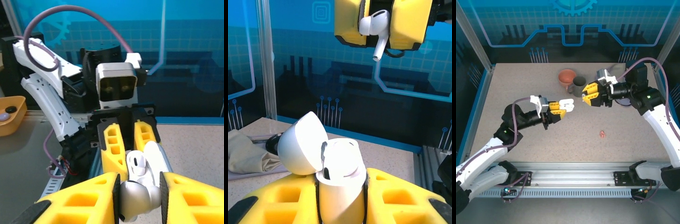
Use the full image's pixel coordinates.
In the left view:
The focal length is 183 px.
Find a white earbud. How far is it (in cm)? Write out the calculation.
Position in the image: (136, 198)
Edges: (120, 201), (160, 201)
Apparent size = 160 - 120 = 40 px
Real size ~ 1.9 cm
Distance = focal length * real size / apparent size = 183 * 1.9 / 40 = 8.7 cm
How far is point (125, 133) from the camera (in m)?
0.25
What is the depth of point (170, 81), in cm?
77.1
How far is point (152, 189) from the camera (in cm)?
8.6
